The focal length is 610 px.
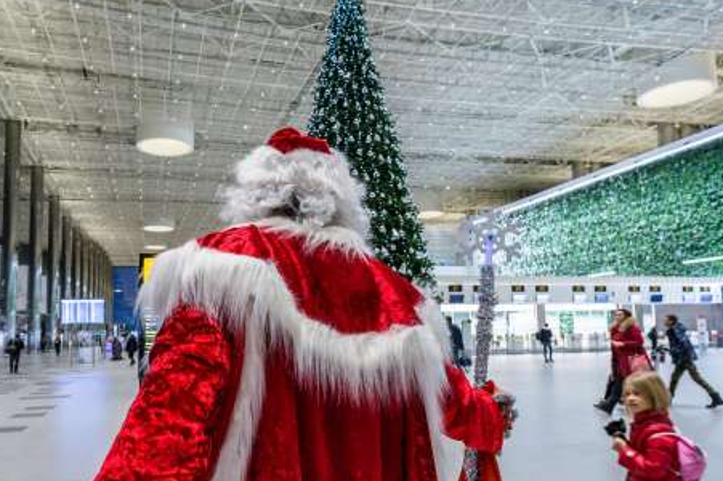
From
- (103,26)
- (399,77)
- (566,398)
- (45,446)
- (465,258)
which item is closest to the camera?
(465,258)

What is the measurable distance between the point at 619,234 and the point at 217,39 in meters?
22.2

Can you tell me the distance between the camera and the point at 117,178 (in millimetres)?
37841

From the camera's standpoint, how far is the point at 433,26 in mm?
20512

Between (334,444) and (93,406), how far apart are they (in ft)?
31.1

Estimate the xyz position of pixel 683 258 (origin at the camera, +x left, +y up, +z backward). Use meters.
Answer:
(-14.45, -0.94, -29.83)

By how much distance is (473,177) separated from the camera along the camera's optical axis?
130 ft

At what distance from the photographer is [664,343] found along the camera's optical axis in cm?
2685

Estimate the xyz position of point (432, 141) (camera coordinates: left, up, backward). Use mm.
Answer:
(-3444, 4949, -32449)

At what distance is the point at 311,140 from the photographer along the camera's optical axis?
1385mm

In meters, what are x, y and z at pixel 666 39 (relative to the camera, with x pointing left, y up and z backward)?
(-10.09, 6.68, -22.62)

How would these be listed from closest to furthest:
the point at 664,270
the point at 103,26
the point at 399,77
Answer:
the point at 103,26, the point at 399,77, the point at 664,270

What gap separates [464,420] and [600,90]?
1105 inches

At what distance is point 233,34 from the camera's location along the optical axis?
68.5ft

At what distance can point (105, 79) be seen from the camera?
23.7 metres

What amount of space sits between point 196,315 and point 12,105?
98.9 ft

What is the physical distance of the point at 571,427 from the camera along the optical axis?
725 cm

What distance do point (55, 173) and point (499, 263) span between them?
40026mm

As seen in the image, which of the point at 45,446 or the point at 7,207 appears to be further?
the point at 7,207

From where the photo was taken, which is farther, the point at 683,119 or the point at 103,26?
the point at 683,119

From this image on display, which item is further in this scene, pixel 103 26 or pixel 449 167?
pixel 449 167

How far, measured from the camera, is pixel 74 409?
351 inches

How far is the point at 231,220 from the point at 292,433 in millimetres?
533
